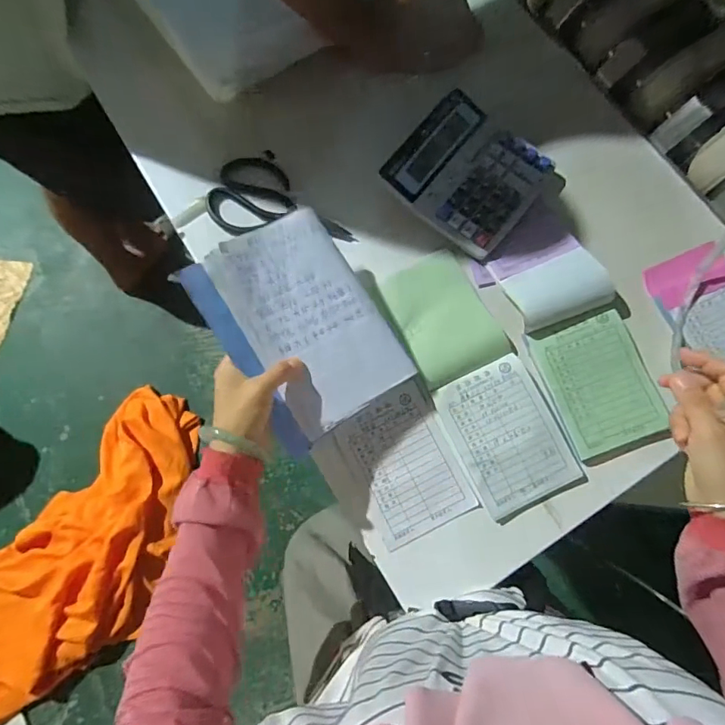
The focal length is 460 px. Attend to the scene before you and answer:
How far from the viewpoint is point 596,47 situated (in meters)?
0.588

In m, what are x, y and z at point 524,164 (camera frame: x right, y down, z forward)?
(0.194, -0.237, 0.547)

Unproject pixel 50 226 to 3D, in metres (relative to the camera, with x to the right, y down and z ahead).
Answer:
(-0.963, -0.419, 1.410)

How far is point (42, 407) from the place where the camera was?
134.7cm

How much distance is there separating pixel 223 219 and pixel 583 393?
46.3 cm

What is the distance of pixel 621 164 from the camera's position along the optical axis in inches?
22.23

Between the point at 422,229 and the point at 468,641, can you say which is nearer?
the point at 468,641

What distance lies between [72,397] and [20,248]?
0.603 m

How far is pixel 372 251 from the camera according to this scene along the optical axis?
0.547 metres

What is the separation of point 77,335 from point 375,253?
4.064 ft

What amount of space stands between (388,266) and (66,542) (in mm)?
1232

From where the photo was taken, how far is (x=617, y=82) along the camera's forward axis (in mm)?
589

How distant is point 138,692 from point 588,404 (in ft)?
1.553

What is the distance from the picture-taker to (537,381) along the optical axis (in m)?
0.498

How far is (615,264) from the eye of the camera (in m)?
0.544

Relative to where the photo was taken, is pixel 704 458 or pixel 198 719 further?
pixel 704 458

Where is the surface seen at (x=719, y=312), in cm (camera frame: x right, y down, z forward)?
(39.7, -5.5, 50.8)

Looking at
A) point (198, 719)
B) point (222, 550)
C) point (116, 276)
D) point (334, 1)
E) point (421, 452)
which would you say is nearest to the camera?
point (198, 719)

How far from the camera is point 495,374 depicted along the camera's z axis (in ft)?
1.630

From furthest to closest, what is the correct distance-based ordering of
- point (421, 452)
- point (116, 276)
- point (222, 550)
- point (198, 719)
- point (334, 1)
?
point (116, 276)
point (334, 1)
point (421, 452)
point (222, 550)
point (198, 719)

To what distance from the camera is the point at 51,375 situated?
137.8 cm

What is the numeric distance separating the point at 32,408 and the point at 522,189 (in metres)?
1.450

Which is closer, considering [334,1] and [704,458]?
[704,458]
